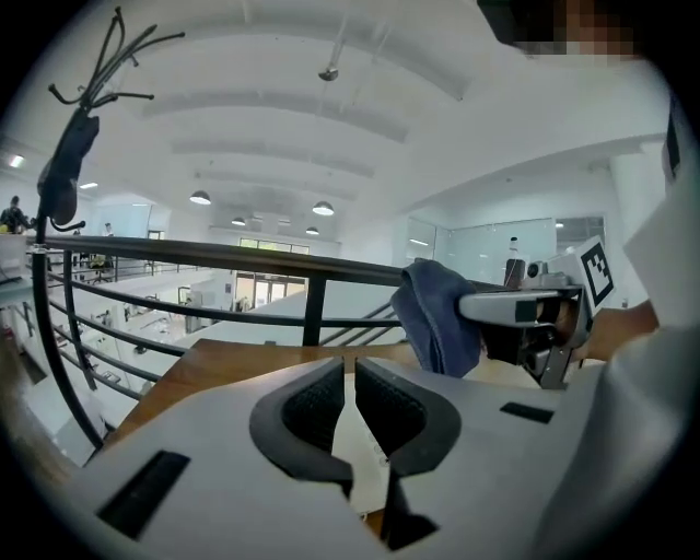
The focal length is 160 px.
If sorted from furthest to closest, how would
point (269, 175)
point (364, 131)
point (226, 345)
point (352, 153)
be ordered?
1. point (269, 175)
2. point (352, 153)
3. point (364, 131)
4. point (226, 345)

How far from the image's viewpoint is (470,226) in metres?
4.091

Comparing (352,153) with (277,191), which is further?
(277,191)

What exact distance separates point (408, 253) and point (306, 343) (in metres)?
4.621

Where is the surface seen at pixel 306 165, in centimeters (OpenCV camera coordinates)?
(-128.9, -337.5, 421.8)

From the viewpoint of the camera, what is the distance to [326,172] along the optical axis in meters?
4.520

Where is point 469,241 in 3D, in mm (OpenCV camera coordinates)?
(3449, -1143, 4149)

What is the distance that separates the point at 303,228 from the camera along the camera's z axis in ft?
20.016

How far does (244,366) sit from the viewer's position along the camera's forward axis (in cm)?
33.1

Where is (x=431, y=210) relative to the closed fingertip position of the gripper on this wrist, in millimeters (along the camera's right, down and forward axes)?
(2080, -1869, 3756)

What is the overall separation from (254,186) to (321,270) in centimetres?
627.9

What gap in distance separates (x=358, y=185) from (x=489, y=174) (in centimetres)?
416.4

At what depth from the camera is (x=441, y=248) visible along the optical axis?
15.985 ft

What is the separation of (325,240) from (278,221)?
6.445 ft

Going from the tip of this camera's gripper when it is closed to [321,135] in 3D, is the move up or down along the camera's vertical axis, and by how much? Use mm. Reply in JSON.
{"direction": "up", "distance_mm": 3517}

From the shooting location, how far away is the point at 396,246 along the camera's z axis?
14.556 feet

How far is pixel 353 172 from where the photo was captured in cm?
454.6

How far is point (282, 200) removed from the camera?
547.6 cm

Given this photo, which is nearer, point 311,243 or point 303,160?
point 303,160

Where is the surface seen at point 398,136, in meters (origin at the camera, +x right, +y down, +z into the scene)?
(1.095, -3.312, 3.012)

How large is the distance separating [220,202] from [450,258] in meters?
8.133

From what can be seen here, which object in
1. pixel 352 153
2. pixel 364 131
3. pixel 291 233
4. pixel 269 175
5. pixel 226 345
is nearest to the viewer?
pixel 226 345

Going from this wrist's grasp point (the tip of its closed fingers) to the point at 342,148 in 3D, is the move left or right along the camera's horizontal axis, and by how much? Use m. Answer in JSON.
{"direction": "left", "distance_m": 0.210}

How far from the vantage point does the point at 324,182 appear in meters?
5.011

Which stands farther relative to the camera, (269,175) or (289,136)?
(269,175)

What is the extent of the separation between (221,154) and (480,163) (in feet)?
20.101

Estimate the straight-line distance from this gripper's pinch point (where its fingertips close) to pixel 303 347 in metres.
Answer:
0.437
